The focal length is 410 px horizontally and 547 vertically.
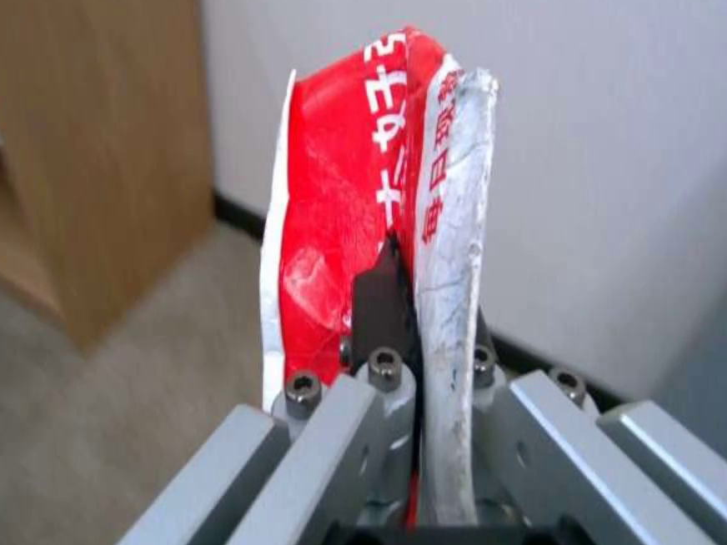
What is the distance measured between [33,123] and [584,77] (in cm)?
66.3

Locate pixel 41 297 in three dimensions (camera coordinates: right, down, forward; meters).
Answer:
(-0.480, 0.027, 0.607)

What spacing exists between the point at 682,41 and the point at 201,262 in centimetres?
77.7

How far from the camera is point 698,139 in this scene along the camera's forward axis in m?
0.47

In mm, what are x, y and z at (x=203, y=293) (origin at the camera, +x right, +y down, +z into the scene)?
(-294, 29, 749)

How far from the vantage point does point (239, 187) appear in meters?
0.80

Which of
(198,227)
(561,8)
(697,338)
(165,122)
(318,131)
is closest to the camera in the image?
(318,131)

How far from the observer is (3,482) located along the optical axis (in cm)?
51.6

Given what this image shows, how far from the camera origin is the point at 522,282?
2.094 feet

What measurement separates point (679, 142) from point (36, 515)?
2.780ft

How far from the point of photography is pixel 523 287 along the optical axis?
64.1 cm

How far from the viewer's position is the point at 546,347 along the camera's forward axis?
0.67m

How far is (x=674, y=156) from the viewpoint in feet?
1.59

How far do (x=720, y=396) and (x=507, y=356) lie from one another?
29.6 centimetres

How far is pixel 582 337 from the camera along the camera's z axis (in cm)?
63.5

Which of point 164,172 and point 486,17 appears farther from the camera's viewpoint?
point 164,172

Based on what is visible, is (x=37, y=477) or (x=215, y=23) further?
(x=215, y=23)

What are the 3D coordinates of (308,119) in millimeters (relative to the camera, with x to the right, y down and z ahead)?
(-20, -43, 149)

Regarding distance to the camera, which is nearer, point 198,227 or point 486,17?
point 486,17

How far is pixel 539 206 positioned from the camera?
0.58 m

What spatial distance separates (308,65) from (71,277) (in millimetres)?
416

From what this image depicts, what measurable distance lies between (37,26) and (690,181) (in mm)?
777

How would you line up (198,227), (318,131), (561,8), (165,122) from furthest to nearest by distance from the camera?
(198,227) → (165,122) → (561,8) → (318,131)
